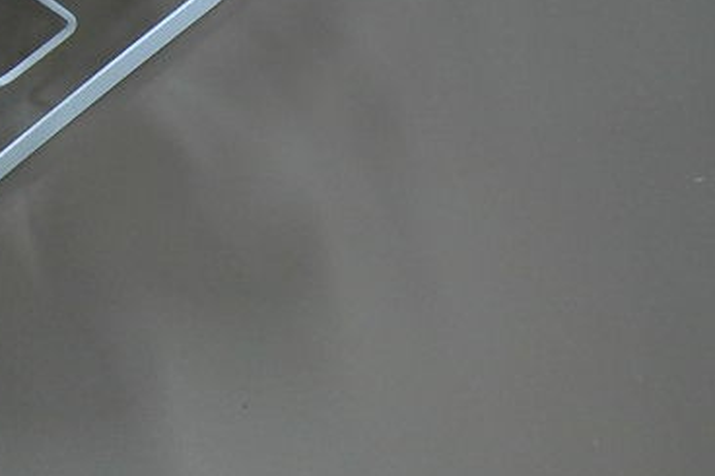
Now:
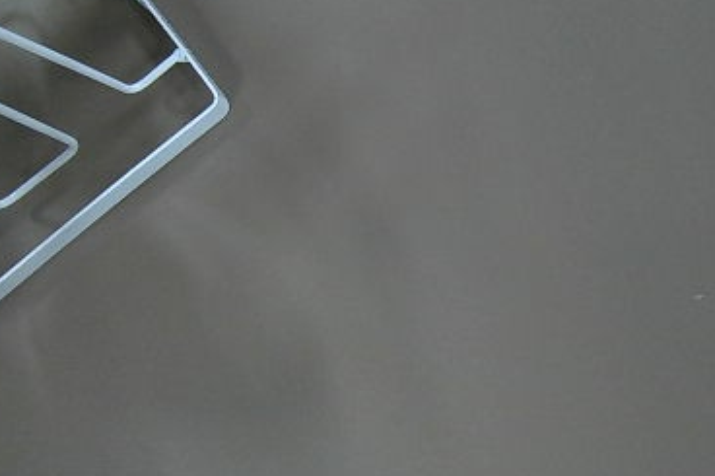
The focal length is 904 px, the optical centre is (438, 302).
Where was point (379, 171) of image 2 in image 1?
[379, 53]
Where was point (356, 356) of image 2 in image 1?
[354, 238]
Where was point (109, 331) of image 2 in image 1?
[106, 212]
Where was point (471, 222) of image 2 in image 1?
[471, 104]
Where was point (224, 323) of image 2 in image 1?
[222, 205]
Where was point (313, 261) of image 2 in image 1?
[312, 143]
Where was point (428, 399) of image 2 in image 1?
[426, 281]
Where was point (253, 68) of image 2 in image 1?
out of view
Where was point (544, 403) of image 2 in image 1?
[543, 285]
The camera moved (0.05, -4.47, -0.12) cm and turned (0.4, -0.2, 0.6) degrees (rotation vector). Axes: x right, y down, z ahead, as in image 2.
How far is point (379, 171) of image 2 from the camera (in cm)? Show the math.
In image 1: (379, 53)
Lens distortion: small
Corrected for the turn = (379, 53) rotated by (-0.4, 0.2, -0.6) degrees = (380, 60)
Disparity in y = 60 − 171 = -111 px
Pixels from centre = 60 − 302 = -242 px
Depth = (focal length × move down − pixels from centre × move ahead) / disparity = (904 × (-4.47) − (-242) × (-0.12)) / (-111) = (-4040.88 − 29.04) / (-111) = -4069.92 / (-111) = 36.7 cm
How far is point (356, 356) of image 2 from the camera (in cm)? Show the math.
In image 1: (354, 238)
Lens distortion: small
Corrected for the turn = (354, 238) rotated by (-0.4, 0.2, -0.6) degrees = (357, 245)
Disparity in y = 245 − 356 = -111 px
Pixels from centre = 245 − 302 = -57 px
Depth = (focal length × move down − pixels from centre × move ahead) / disparity = (904 × (-4.47) − (-57) × (-0.12)) / (-111) = (-4040.88 − 6.84) / (-111) = -4047.72 / (-111) = 36.5 cm
